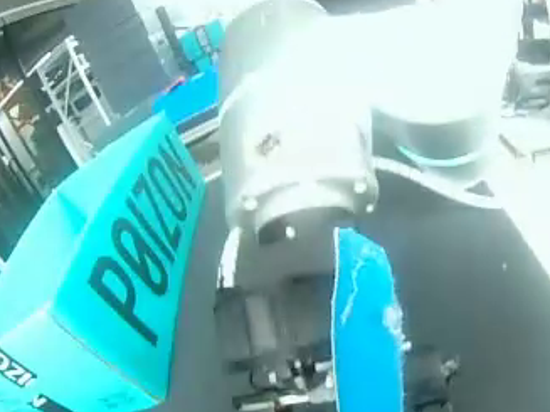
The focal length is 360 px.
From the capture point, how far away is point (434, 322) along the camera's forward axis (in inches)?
12.51

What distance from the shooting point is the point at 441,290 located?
13.83 inches

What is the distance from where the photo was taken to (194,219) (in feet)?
2.076

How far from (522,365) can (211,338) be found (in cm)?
37.1

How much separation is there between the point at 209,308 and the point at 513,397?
16.02 inches

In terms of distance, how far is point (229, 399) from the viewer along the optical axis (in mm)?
345

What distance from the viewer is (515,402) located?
0.661 ft

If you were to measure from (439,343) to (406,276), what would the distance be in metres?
0.114

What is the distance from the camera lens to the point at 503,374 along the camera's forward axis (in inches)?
9.05

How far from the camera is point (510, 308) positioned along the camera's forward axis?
286 mm

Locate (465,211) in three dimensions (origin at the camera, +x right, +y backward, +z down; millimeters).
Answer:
(267, -457, 0)

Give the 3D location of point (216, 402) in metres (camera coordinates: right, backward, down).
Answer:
(-0.075, -0.347, 0.209)

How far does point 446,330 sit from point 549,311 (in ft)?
0.359

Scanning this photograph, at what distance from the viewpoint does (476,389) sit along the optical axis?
0.232m

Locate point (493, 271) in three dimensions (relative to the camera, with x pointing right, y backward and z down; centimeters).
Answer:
(24.3, -34.0, 6.8)

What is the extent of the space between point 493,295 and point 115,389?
428 millimetres

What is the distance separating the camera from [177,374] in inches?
16.12
